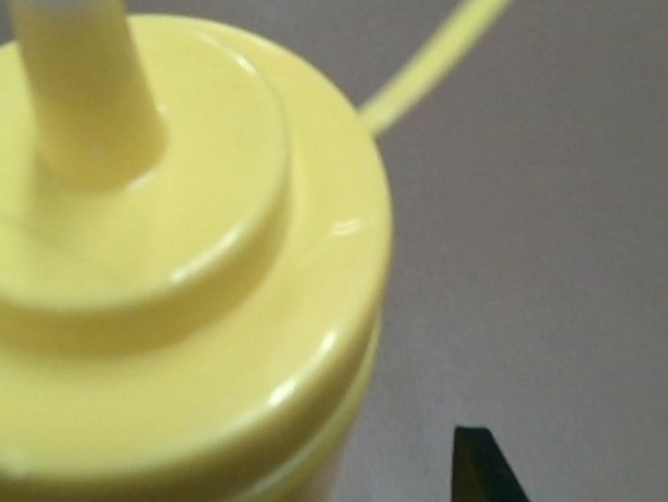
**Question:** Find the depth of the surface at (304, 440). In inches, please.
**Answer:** Maybe 3.6 inches.

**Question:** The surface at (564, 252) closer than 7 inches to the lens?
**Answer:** No

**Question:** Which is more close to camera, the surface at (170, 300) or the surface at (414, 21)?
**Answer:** The surface at (170, 300).

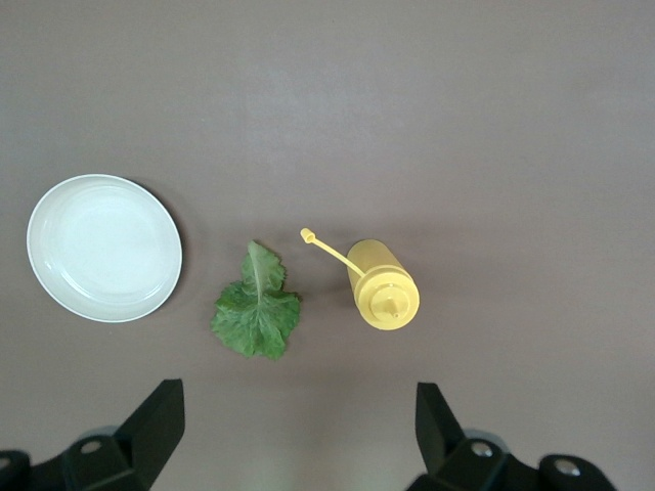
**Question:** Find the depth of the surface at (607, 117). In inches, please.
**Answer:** Maybe 20.4 inches.

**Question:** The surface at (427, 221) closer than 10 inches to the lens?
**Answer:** No

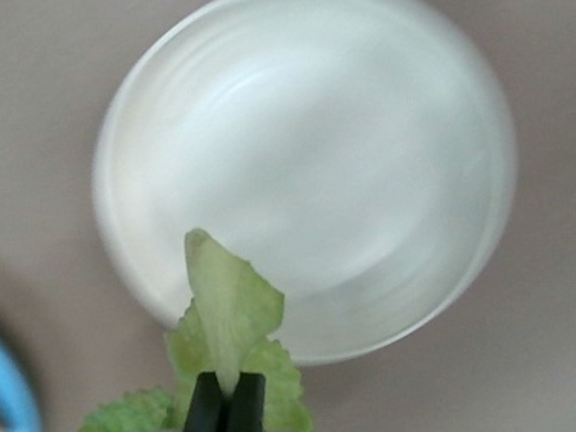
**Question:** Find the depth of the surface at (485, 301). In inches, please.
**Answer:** Maybe 13.7 inches.

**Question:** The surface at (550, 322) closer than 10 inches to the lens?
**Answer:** No

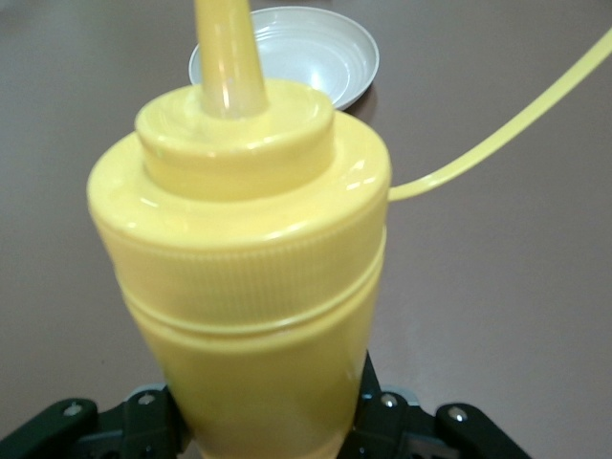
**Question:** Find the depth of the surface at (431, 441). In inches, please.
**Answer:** Maybe 4.0 inches.

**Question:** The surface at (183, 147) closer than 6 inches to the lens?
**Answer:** Yes

